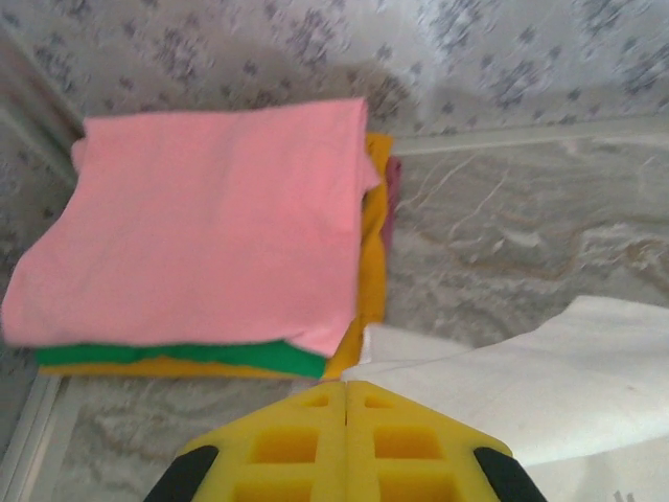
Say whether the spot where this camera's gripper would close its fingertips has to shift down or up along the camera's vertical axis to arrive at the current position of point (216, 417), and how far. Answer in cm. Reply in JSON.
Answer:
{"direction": "down", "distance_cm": 7.7}

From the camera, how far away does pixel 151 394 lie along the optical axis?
29.0cm

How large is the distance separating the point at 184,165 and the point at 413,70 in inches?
8.25

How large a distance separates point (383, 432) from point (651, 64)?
0.432 meters

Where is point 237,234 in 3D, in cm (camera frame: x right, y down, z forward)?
(-6.7, -1.1, 26.9)

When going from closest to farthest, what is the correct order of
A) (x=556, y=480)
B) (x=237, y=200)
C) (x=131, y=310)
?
(x=556, y=480) < (x=131, y=310) < (x=237, y=200)

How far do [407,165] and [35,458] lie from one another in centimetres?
36.3

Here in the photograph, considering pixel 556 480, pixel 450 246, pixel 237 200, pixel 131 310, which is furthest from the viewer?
pixel 450 246

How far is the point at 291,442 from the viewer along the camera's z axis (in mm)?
72

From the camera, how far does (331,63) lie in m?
0.350

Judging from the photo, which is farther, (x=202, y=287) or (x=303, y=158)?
(x=303, y=158)

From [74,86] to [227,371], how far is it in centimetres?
29.8

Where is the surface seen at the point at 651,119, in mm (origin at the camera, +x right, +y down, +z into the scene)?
(294, -124, 381)

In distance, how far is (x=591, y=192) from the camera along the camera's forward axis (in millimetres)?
335

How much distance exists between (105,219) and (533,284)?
31.9cm

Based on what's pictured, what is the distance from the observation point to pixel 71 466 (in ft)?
0.887

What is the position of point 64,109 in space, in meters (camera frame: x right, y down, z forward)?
(-0.257, -0.133, 0.378)

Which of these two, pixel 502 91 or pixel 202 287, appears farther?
pixel 502 91

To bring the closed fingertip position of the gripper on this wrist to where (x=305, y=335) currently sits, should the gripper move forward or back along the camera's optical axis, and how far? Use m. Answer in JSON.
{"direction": "forward", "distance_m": 0.143}

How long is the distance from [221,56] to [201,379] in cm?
26.1

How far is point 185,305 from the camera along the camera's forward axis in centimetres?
24.8

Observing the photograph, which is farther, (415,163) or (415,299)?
(415,163)

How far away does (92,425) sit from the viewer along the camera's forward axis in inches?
11.16

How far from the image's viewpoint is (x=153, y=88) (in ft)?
1.208

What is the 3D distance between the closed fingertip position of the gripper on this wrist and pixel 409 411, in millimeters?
22

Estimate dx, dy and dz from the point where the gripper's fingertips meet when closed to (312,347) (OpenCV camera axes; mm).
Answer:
(-17, 21, 147)

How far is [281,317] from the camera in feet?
0.782
